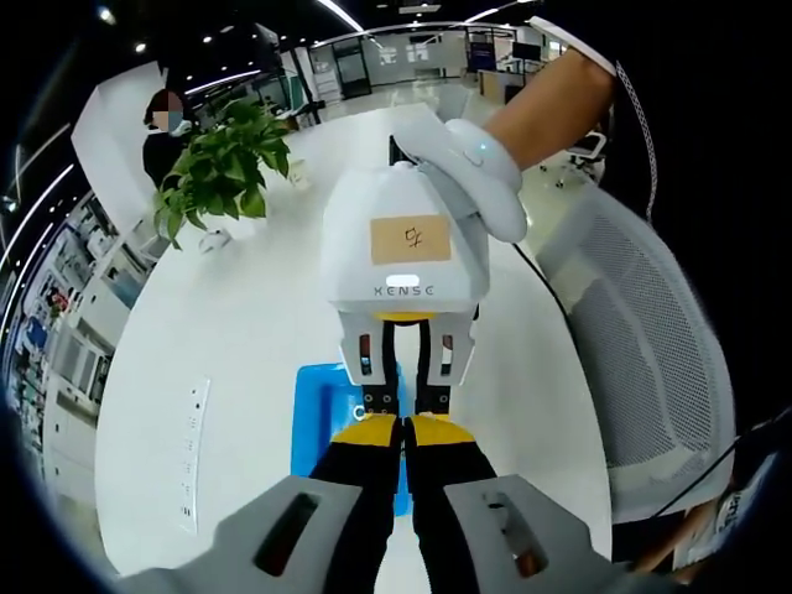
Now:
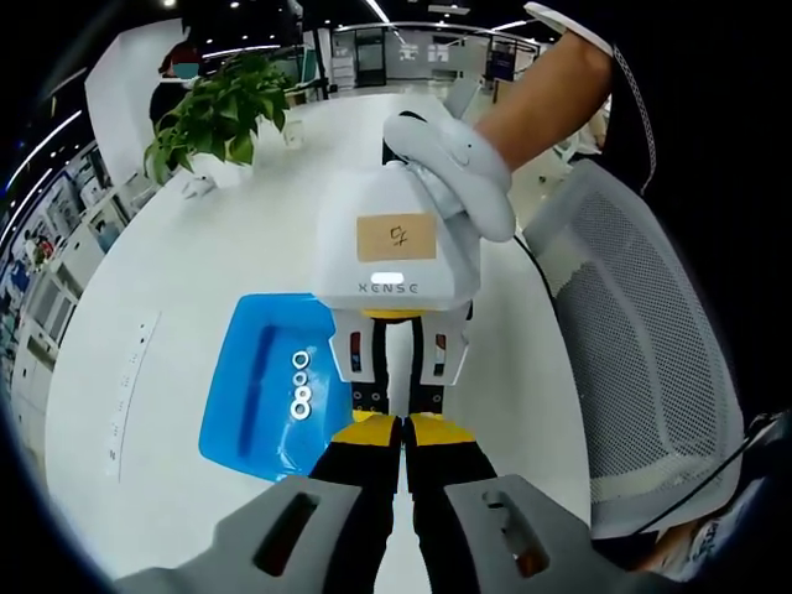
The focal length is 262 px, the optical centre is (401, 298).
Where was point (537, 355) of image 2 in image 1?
[557, 379]
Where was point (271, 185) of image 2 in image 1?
[289, 234]
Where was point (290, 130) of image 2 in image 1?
[294, 172]
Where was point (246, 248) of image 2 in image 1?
[282, 307]
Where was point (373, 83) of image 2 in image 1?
[359, 93]
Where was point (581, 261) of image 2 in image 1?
[590, 280]
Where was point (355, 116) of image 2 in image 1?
[353, 141]
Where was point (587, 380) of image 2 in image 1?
[602, 390]
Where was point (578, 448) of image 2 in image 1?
[596, 452]
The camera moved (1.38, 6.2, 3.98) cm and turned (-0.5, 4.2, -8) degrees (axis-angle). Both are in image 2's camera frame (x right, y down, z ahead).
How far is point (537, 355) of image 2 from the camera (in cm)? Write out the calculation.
Same point in image 1: (557, 379)
Lens distortion: too large to triangulate
Estimated depth ≈ 24.7 cm
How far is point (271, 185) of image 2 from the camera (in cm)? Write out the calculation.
Same point in image 1: (289, 234)
Lens distortion: too large to triangulate
Estimated depth ≈ 49.3 cm
